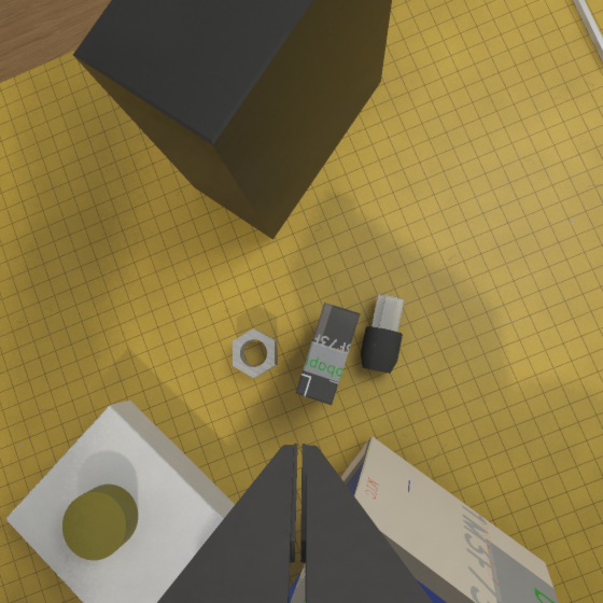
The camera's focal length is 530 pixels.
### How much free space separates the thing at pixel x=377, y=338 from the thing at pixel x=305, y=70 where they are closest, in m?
around 0.06 meters

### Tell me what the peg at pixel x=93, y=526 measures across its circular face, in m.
around 0.03 meters

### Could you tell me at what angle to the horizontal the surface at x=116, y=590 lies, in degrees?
around 0°

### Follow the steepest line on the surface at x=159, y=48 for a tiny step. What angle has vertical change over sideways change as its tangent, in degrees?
around 0°

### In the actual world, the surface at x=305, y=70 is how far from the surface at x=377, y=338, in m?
around 0.12 meters

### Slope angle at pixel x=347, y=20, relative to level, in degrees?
around 90°

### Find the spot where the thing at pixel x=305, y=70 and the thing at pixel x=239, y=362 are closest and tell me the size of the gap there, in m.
around 0.04 meters

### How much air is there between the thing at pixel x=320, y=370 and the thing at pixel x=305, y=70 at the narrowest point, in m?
around 0.04 meters

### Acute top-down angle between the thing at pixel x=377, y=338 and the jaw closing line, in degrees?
around 79°

